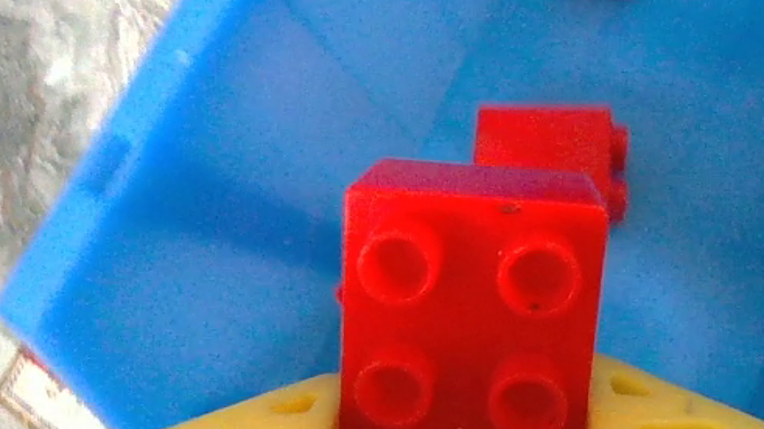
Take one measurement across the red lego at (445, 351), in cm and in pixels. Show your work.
Actual size ≈ 3.0 cm
Edge pixels: (343, 348), (591, 356)
Size in pixels = √((591 − 343)² + (356 − 348)²) = 248 px
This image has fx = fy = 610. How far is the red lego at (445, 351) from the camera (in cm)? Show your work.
Depth = focal length × actual size / size in pixels = 610 × 3.0 / 248 = 7.4 cm
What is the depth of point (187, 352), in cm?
13.9
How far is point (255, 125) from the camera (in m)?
0.14
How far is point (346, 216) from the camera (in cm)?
7.3
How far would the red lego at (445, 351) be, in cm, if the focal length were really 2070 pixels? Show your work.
Depth = focal length × actual size / size in pixels = 2070 × 3.0 / 248 = 25.0 cm
